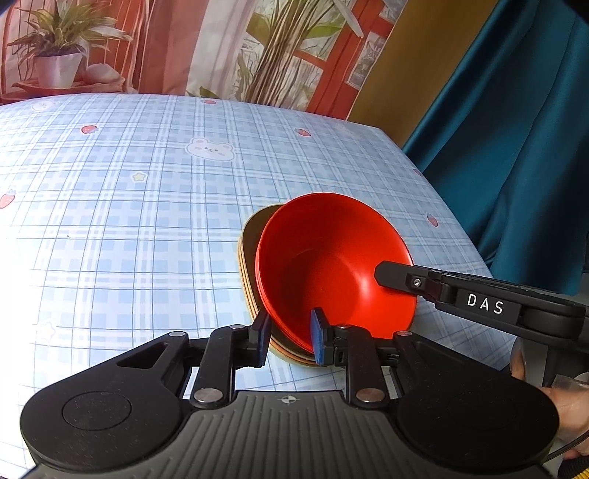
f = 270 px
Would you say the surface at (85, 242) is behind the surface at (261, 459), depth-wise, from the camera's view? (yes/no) Yes.
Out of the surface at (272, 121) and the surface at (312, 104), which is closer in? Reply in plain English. The closer one is the surface at (272, 121).
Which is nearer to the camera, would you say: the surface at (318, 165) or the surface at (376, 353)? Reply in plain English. The surface at (376, 353) is in front.
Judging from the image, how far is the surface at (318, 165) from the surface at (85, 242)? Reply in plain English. Somewhere around 319 mm.
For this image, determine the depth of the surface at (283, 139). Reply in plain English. Roughly 406 mm.
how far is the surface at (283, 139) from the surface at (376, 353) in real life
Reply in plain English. Estimated: 385 mm.
